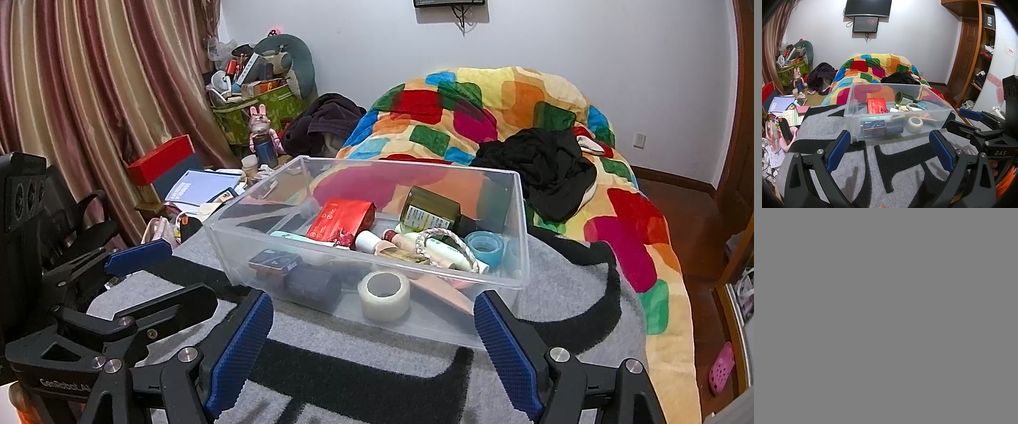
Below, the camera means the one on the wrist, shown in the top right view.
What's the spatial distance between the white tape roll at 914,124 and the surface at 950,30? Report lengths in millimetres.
2506
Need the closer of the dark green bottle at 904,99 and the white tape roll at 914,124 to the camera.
white tape roll
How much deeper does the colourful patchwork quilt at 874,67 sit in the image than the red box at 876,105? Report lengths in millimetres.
551
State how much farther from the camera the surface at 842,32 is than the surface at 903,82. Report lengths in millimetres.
416
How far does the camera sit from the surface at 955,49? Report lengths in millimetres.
1750
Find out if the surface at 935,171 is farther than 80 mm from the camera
yes
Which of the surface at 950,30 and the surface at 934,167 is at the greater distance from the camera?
surface at 950,30
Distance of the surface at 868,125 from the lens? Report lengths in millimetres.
174
